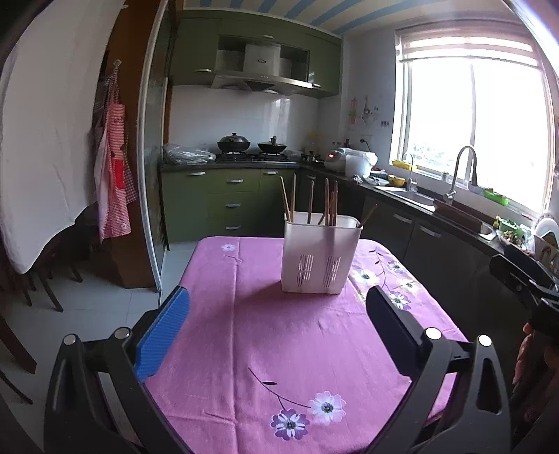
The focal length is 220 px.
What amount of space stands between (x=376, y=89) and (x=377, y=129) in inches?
16.37

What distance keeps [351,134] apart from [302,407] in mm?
2303

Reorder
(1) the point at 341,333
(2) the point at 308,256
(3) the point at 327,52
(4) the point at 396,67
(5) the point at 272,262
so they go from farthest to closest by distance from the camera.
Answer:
1. (3) the point at 327,52
2. (4) the point at 396,67
3. (5) the point at 272,262
4. (2) the point at 308,256
5. (1) the point at 341,333

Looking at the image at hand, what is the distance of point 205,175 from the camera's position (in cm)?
173.5

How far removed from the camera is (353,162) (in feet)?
4.908

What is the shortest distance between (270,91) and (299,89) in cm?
35.7

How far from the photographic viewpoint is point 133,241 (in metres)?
1.161

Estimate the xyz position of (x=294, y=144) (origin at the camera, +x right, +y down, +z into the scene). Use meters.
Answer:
(0.208, -1.016, 2.450)

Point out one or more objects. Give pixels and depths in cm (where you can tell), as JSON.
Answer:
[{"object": "white slotted utensil holder", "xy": [319, 254], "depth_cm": 39.8}, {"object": "pink flowered tablecloth", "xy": [265, 342], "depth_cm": 31.8}, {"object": "white sheet", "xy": [45, 140]}]

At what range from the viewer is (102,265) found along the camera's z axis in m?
1.451

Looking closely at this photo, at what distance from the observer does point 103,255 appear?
5.195 ft

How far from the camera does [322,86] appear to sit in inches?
74.25

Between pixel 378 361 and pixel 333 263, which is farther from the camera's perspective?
pixel 333 263

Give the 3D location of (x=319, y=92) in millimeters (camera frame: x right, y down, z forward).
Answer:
(462, -1505, 1984)

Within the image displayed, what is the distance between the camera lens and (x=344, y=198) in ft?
4.790

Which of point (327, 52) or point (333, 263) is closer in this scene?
point (333, 263)

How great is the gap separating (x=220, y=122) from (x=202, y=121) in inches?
7.80

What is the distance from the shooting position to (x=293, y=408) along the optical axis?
0.684 feet
